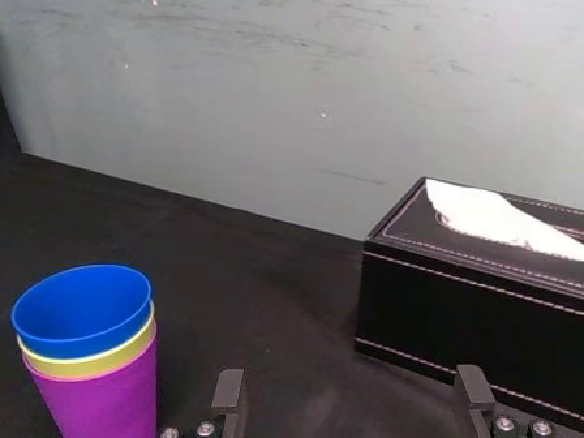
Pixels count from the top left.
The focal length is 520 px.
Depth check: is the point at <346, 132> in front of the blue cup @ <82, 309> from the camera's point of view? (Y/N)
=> N
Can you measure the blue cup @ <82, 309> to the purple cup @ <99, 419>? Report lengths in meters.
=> 0.063 metres
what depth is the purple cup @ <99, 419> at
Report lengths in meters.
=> 0.252 metres
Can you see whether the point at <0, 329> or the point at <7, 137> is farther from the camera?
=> The point at <7, 137>
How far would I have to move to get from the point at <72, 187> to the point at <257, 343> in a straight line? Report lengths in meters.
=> 0.366 metres
